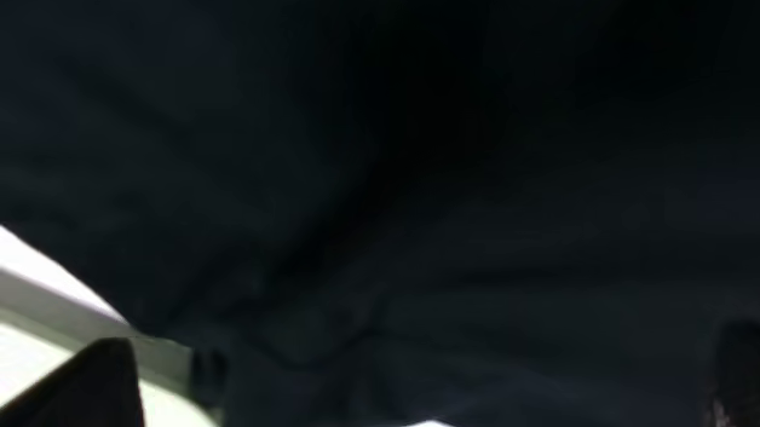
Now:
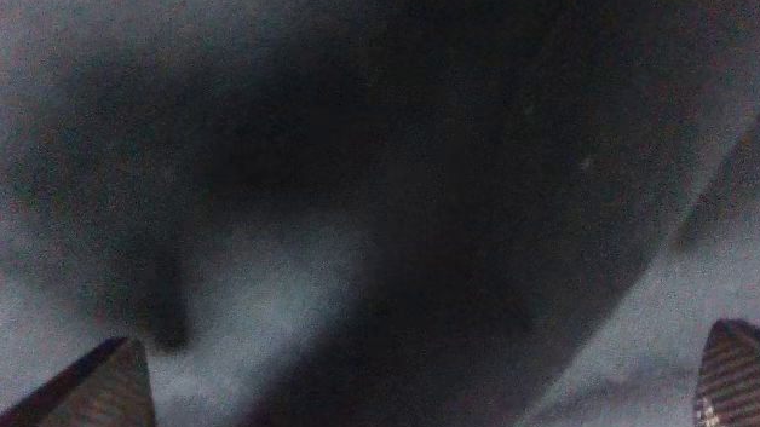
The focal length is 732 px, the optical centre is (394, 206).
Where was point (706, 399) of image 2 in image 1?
on the gripper
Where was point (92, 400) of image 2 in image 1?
on the gripper
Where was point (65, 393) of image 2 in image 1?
on the gripper
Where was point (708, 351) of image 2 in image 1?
on the gripper
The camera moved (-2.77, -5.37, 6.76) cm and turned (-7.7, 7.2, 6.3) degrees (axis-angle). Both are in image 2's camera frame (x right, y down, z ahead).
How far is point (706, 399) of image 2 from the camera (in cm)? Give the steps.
In image 1: it moves with the camera, so can't triangulate
Depth by eye ~ 12.1 cm
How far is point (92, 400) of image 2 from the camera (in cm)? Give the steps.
In image 1: it moves with the camera, so can't triangulate
Depth by eye ~ 10.3 cm
